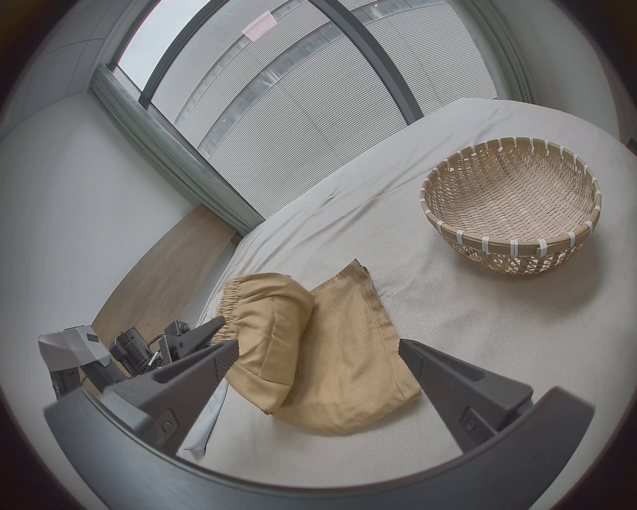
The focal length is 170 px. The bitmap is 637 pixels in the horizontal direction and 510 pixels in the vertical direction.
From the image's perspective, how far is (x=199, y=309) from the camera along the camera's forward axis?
3.067ft

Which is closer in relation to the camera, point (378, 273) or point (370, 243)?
point (378, 273)

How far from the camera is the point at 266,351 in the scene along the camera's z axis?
0.20 metres

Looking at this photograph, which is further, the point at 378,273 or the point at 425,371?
the point at 378,273

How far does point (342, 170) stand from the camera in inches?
35.50

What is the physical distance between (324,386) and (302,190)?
1.26 m

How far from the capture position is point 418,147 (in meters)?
0.50

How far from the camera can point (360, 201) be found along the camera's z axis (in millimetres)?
516

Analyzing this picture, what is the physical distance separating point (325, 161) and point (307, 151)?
14.5cm

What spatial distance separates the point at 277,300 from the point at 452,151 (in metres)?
0.58

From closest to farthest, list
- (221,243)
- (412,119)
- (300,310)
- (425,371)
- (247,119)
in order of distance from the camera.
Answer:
1. (425,371)
2. (300,310)
3. (412,119)
4. (247,119)
5. (221,243)

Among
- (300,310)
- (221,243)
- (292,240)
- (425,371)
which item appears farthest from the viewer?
(221,243)

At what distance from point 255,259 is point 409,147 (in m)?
0.83

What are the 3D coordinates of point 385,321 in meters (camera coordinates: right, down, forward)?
(0.097, 0.093, 0.226)

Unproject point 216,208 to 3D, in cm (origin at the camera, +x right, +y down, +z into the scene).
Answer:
(-82.0, -38.5, 123.9)

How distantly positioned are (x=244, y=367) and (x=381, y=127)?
1363mm

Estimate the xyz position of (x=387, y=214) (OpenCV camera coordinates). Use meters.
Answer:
(0.169, -0.100, 0.393)

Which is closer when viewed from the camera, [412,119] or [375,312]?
[375,312]

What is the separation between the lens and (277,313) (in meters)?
0.24

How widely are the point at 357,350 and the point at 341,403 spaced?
77mm

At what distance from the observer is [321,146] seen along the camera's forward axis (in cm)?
106.3

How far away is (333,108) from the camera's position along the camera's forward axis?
2.953ft

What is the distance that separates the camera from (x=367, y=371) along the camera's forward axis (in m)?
0.20
